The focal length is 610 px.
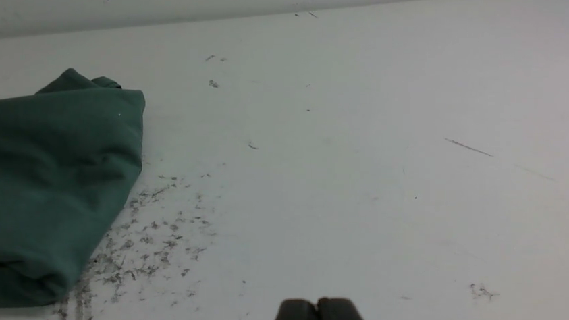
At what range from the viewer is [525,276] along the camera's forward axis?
33.3 centimetres

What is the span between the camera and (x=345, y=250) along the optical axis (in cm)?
36.2

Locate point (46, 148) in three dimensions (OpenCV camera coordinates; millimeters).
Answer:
(-168, -8, 439)

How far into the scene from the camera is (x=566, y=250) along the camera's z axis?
348 millimetres

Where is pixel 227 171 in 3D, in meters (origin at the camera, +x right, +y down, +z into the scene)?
(-0.042, 0.009, 0.451)

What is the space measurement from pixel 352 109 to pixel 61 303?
279 millimetres

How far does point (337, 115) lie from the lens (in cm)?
51.2

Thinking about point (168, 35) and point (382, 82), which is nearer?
point (382, 82)

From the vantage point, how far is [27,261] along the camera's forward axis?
0.334 m

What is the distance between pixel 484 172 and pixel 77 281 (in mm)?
274

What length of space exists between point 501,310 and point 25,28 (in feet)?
2.168

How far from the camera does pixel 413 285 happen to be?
330mm

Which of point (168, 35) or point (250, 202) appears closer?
point (250, 202)

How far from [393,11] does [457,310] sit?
47.0 centimetres

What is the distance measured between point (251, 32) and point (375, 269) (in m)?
0.419

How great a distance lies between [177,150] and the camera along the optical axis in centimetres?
48.3

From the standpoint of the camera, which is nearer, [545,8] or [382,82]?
[382,82]

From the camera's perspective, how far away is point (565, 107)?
0.489m

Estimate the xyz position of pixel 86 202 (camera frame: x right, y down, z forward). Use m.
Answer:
(-0.130, 0.028, 0.405)

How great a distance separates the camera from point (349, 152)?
0.459 meters

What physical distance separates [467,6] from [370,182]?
377 mm

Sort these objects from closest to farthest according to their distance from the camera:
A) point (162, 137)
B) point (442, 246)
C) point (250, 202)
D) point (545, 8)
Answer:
point (442, 246)
point (250, 202)
point (162, 137)
point (545, 8)

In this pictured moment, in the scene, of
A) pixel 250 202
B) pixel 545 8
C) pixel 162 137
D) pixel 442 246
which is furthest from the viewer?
pixel 545 8
